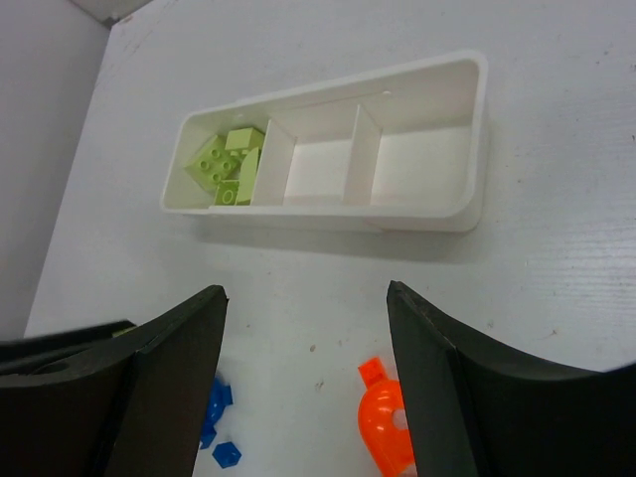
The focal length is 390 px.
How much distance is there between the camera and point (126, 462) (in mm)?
74

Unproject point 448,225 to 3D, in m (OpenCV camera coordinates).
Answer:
(0.076, -0.010, 0.232)

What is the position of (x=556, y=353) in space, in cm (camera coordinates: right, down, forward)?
(12.9, 6.1, 21.1)

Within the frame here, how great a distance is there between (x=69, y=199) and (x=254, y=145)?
0.433 meters

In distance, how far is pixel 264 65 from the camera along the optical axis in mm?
418

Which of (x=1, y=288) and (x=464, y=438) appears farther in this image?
(x=1, y=288)

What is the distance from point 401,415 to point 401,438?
1.3cm

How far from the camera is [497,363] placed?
7.3 centimetres

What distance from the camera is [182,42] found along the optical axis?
53.8cm

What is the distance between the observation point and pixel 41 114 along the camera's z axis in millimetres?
674

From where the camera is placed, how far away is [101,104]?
63.9 cm

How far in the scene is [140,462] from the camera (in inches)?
3.11

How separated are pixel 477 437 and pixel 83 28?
0.928 meters

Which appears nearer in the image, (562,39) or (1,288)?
(562,39)

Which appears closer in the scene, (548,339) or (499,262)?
(548,339)

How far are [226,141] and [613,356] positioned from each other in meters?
0.339

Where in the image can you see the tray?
(467, 214)

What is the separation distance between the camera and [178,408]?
0.326 ft
